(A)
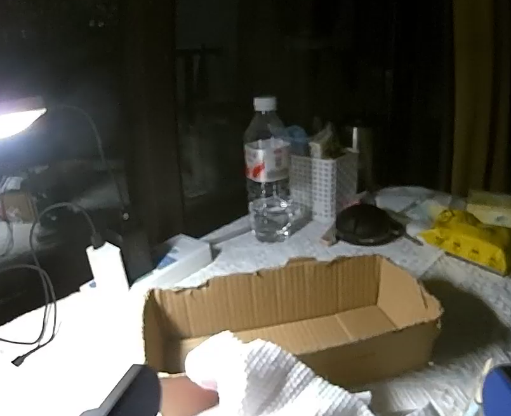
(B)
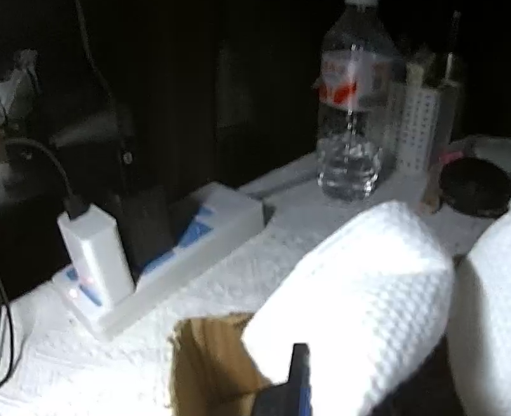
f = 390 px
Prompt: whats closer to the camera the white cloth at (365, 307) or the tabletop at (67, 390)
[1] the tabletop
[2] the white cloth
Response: 2

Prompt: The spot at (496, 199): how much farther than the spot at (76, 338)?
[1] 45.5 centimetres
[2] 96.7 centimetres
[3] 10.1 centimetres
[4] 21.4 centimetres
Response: 3

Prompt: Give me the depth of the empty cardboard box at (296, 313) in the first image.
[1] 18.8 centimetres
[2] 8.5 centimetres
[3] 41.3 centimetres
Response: 3

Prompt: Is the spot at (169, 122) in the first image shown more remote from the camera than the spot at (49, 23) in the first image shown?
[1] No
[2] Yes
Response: 2

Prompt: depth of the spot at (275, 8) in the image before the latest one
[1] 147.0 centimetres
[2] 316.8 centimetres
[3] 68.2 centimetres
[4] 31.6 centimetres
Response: 3

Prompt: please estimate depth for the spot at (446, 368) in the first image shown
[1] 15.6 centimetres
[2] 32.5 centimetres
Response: 2

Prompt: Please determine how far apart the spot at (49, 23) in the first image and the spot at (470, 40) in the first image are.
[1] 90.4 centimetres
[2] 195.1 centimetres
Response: 1

